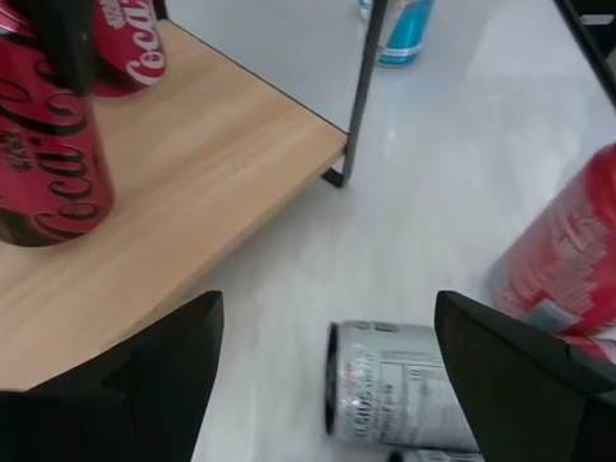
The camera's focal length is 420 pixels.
Question: What left-right shift would put the TCP in line with the blue-topped can at (x=403, y=27)? (in cm) No need to be exact.
Answer: Right: 8 centimeters

Question: Along the gripper's pointing direction, would the placed can at (x=597, y=265) lie beyond a 4 centimeters advance?
Answer: Yes

Question: Question for the scene: gripper goes 60 centimeters ahead in its facing direction — is the blue-topped can at (x=403, y=27) still beyond it?
Answer: No

